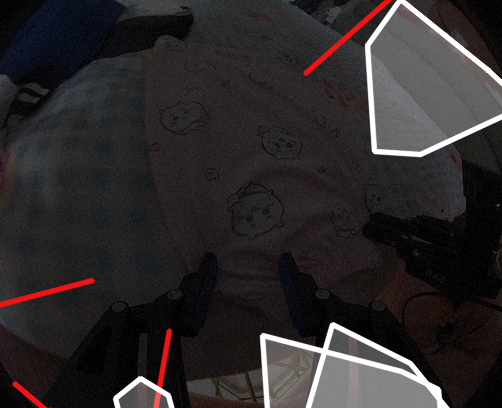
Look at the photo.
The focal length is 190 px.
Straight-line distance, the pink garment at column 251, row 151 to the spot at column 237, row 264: 0.09m.
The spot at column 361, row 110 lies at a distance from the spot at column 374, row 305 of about 0.40m.
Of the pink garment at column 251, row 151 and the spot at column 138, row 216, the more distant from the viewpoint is the pink garment at column 251, row 151.
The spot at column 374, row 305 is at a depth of 0.06m.
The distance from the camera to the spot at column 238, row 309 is 0.11m.
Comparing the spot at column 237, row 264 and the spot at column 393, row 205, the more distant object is the spot at column 393, row 205.
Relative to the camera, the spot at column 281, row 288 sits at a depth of 0.12m.
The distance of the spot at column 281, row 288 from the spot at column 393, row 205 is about 0.19m.
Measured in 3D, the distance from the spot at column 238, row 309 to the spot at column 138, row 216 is 0.09m.
